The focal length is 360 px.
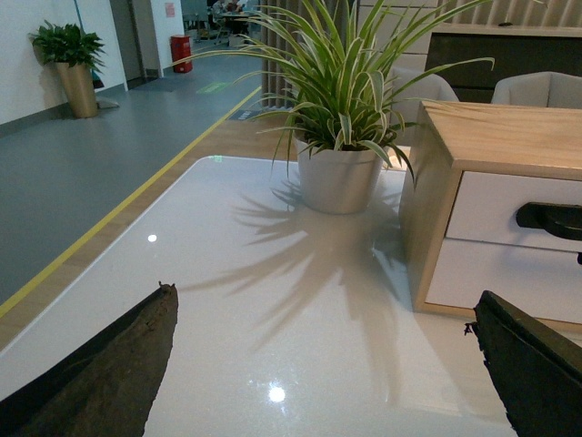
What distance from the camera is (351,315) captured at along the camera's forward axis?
46.9cm

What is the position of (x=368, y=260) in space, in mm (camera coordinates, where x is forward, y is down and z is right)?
(569, 58, 122)

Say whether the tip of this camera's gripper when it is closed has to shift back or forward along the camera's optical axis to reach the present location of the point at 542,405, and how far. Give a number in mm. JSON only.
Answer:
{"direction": "back", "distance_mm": 26}

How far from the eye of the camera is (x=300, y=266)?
55.6 centimetres

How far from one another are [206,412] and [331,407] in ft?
0.405

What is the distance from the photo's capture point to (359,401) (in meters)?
0.369

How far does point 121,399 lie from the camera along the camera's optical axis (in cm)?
7.4

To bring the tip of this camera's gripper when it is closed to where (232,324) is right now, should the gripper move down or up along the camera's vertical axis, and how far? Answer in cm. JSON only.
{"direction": "down", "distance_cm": 10.4}

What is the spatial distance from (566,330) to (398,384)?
0.235 meters

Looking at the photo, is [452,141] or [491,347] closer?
[491,347]

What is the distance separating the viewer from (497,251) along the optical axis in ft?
1.306

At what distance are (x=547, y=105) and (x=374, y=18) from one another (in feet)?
3.135

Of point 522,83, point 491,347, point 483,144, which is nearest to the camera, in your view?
point 491,347

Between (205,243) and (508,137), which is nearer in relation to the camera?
(508,137)

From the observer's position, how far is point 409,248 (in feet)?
1.772

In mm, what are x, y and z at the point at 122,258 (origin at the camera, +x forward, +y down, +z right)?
(566, 54, -263)

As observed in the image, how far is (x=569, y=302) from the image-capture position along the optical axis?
42.1 cm

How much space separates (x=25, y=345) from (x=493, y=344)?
499mm

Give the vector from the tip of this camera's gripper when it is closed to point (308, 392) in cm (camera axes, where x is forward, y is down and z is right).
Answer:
(27.4, 15.4, 1.0)

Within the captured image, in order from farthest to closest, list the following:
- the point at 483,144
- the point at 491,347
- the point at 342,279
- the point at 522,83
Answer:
the point at 522,83
the point at 342,279
the point at 483,144
the point at 491,347

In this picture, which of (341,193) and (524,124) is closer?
(524,124)

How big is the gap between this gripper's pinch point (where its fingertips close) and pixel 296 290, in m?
0.414

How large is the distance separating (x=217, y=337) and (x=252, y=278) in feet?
0.380

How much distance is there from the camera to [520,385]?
0.269ft

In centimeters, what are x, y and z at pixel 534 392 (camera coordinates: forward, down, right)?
(7.8, 3.7, 5.3)

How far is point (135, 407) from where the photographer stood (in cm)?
8.0

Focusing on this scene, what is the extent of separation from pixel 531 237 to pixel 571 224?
0.042m
